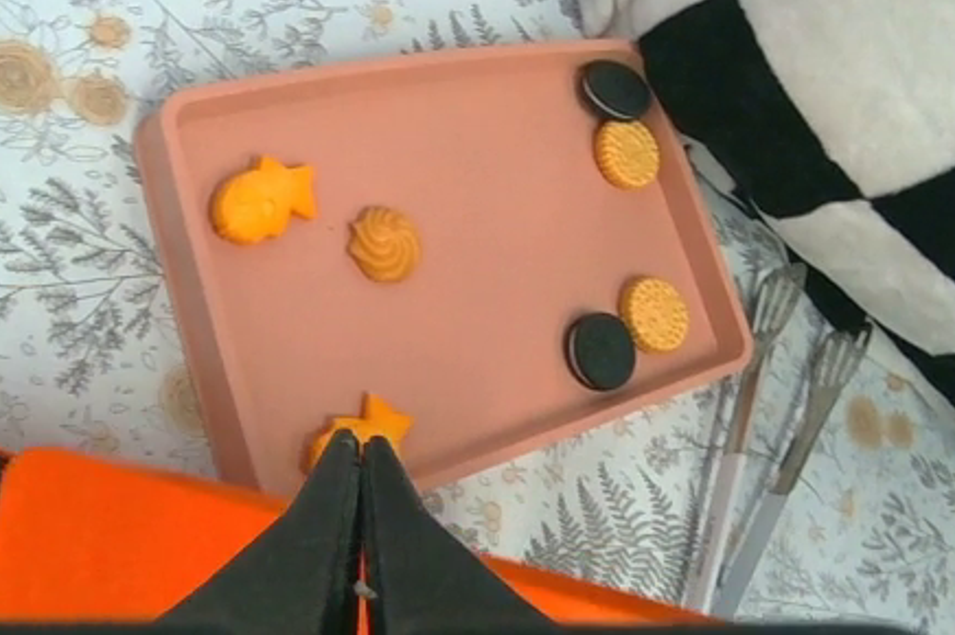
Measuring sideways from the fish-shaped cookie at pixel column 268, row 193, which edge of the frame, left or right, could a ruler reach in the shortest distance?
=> Left.
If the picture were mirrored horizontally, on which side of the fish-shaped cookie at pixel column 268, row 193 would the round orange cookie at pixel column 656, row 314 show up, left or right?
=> Left.
